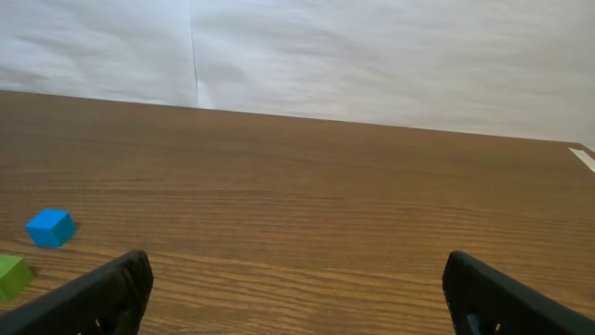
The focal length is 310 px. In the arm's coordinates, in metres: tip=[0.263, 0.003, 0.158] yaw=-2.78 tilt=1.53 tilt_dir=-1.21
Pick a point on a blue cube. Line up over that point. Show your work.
Blue cube: pixel (49, 228)
Where the gripper would land: below the picture
Offset right in the picture ~ -0.235 m
Offset up in the picture ~ 0.150 m
Picture right, in the arm's axes = (cos(yaw), sin(yaw)) = (cos(-2.78), sin(-2.78)) = (-0.935, -0.354)
Picture up, in the arm's axes = (-sin(yaw), cos(yaw)) = (0.354, -0.935)
Move = offset right * picture right + offset up * picture up = -0.235 * (-0.935, -0.354) + 0.150 * (0.354, -0.935) = (0.273, -0.057) m
New position = tip + move = (0.263, 0.003) + (0.273, -0.057) = (0.536, -0.054) m
Length of the move = sqrt(0.273**2 + (-0.057)**2) = 0.279 m
Lined up before the move (within 0.02 m)? 0.279 >= 0.02, so no
